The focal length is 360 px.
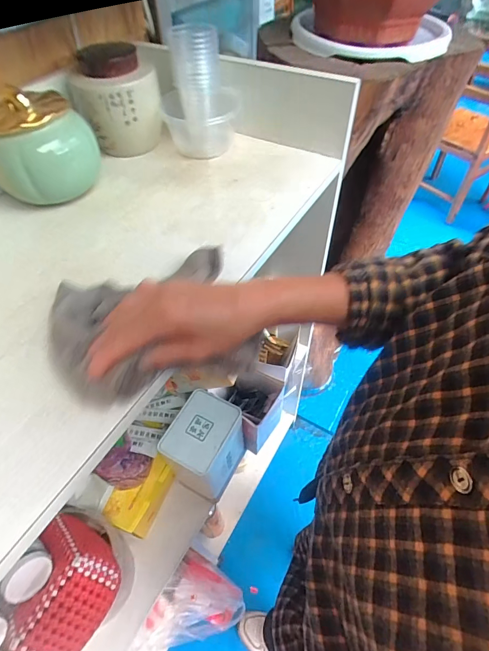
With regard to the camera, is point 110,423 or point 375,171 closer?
point 110,423

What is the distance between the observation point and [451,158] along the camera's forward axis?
1713mm

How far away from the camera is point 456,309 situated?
0.254 meters

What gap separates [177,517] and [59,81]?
0.752m

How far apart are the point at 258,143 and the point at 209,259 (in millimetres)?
292

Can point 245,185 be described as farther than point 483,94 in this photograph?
No

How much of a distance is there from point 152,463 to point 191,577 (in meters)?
0.478

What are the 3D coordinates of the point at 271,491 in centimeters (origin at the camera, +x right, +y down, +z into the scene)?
(9.3, 56.5, 122.6)

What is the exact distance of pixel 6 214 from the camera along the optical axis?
473mm

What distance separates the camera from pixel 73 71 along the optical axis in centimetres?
49.8

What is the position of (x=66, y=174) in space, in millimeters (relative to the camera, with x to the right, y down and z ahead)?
(-232, -197, 469)

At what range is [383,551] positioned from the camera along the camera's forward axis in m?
0.205

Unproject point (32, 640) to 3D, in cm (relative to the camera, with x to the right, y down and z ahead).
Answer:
(-24.2, 36.0, 41.5)

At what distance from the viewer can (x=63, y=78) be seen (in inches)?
19.89

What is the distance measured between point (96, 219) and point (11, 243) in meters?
0.102

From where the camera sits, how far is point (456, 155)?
172.3 centimetres

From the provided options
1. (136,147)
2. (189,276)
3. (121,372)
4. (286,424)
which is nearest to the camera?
(121,372)

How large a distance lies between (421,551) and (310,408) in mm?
1263

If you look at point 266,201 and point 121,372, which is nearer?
point 121,372

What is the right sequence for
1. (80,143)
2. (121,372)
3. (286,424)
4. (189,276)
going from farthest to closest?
(286,424) → (80,143) → (189,276) → (121,372)

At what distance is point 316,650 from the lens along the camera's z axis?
277mm

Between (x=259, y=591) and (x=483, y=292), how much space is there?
1179 millimetres

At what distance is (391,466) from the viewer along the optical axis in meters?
0.218
